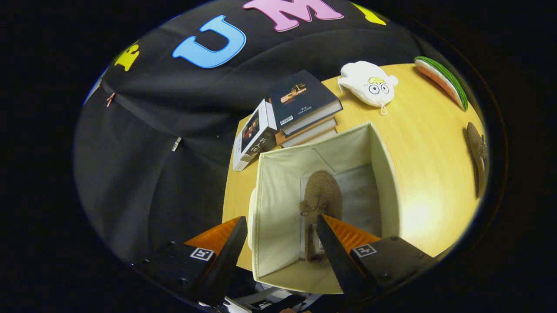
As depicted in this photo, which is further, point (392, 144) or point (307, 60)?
point (307, 60)

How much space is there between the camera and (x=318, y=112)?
31.5 centimetres

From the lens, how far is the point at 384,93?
27.3 centimetres

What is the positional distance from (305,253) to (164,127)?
3.655 ft

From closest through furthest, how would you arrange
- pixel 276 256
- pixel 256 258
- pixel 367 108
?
pixel 256 258, pixel 276 256, pixel 367 108

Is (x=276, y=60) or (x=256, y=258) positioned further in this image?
(x=276, y=60)

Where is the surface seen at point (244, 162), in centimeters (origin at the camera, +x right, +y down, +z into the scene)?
(-14.8, 0.3, 54.3)

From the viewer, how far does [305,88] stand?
371mm

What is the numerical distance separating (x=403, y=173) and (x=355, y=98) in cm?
32.1

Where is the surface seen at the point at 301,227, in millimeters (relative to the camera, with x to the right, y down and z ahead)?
(46, 184, 315)

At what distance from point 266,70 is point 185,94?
0.481 m

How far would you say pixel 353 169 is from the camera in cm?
30.9

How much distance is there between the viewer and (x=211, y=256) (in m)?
0.060

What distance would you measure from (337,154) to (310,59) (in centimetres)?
59.0

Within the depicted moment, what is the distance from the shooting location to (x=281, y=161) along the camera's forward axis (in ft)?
0.909

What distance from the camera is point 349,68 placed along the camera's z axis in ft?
1.031

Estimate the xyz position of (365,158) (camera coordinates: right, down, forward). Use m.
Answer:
(0.173, -0.009, 0.265)

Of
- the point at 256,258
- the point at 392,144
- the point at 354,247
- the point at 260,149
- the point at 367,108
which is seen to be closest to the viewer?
the point at 354,247

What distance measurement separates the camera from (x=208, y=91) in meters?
0.610

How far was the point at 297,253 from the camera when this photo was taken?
27.5cm

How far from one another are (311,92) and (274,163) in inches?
9.97

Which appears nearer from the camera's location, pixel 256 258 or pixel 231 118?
pixel 256 258

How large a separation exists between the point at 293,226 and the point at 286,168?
15.3cm
